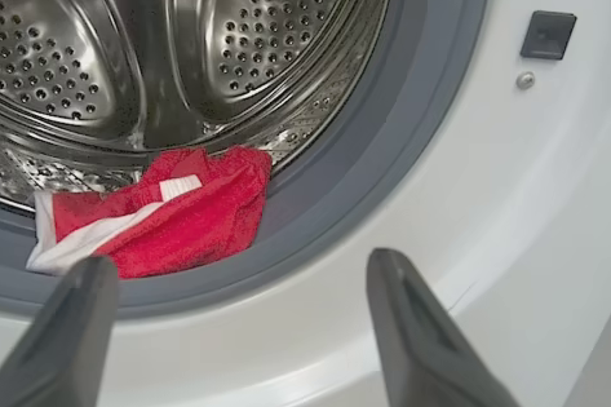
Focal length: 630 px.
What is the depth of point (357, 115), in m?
0.316
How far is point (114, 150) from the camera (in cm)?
65.7
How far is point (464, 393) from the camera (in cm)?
7.6
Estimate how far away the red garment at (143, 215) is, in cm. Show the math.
True size ~ 12.2 cm
Edge pixels: (38, 230), (264, 198)
Size in the image = sqrt((264 - 38)**2 + (230 - 198)**2) = 228 px
Depth = focal length * true size / size in the image = 630 * 12.2 / 228 = 33.7 cm
